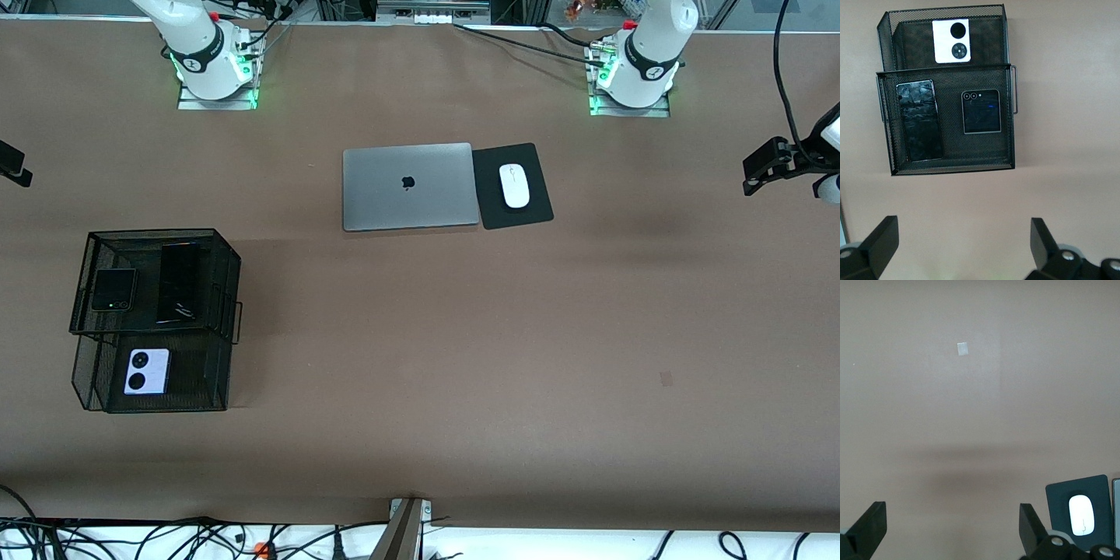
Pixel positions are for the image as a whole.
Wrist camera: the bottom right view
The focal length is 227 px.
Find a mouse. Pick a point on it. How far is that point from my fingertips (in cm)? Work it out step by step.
Where the fingertips would meet: at (953, 507), depth ~ 16.4 cm
Mouse: at (1081, 515), depth ~ 57.3 cm
Ahead = object depth - fingertip depth = 57.3 - 16.4 = 40.9 cm
Right of the fingertips ~ 30.2 cm
Down from the fingertips ~ 17.5 cm
Distance = sqrt(ahead**2 + right**2 + down**2) = sqrt(40.9**2 + 30.2**2 + 17.5**2) = 53.8 cm
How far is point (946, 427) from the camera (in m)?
0.582
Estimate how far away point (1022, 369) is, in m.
0.558
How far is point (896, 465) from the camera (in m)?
0.598
